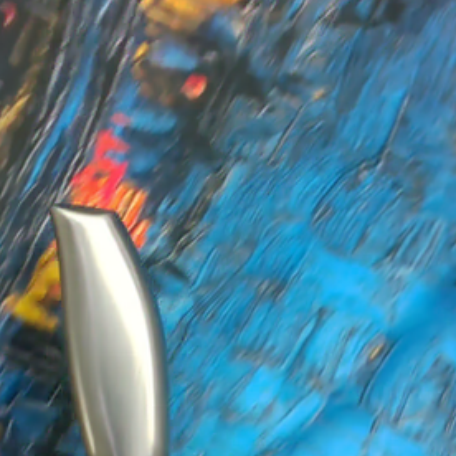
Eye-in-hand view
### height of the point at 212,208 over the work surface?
It's 0 mm up.

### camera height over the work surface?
The camera is at 293 mm.

